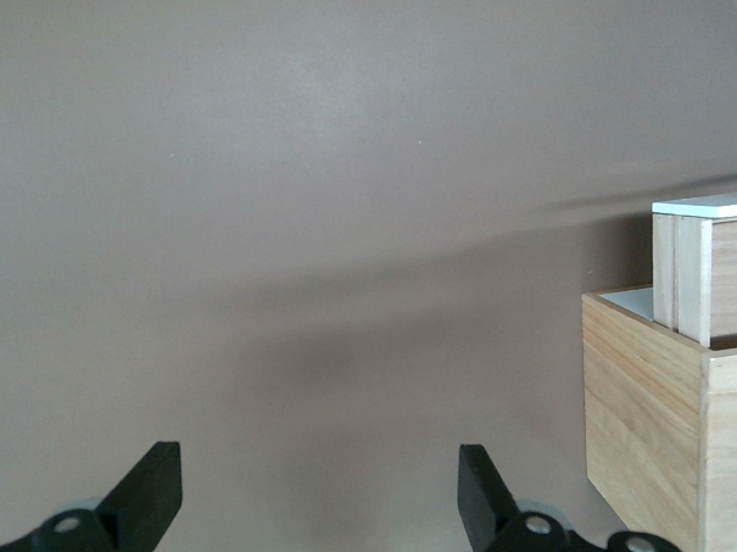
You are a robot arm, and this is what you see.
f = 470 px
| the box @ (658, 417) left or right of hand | right |
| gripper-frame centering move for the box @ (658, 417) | right: 11.8 inches, then down: 3.7 inches |
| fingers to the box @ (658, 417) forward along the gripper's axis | 10.6 inches |
